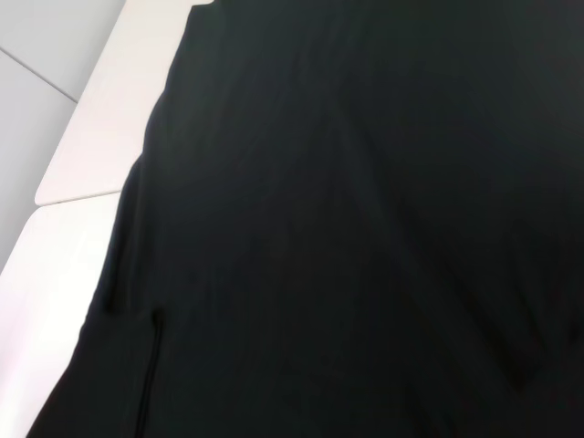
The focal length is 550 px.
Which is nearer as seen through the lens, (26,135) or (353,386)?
(353,386)

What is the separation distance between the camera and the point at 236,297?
44.1 cm

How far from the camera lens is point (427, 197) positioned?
37.0cm

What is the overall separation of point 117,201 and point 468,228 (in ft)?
1.515

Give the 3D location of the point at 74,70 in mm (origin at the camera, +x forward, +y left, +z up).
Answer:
(938, 375, 252)

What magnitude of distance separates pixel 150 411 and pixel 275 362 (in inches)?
4.98

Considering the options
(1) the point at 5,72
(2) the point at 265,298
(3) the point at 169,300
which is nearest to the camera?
(2) the point at 265,298

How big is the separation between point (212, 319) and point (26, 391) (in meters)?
0.274

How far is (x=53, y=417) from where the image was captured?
1.650 feet

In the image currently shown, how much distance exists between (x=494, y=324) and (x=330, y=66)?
0.299 meters

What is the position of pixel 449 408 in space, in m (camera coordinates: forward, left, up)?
(0.296, -0.081, -0.100)

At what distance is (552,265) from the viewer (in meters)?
0.298

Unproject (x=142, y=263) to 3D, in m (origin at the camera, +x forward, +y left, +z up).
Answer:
(0.548, 0.153, -0.042)

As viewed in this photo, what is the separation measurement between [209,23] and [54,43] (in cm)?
34.0

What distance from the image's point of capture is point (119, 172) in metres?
0.701

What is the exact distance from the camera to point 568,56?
13.97 inches

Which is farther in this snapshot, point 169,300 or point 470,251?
point 169,300

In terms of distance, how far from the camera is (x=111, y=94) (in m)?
0.839

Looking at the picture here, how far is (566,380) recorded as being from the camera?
0.267 meters

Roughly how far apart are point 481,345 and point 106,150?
604 millimetres

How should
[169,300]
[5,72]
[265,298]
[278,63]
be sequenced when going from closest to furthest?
[265,298], [169,300], [278,63], [5,72]

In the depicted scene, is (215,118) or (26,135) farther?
(26,135)

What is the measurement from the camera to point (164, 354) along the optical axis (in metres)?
0.463
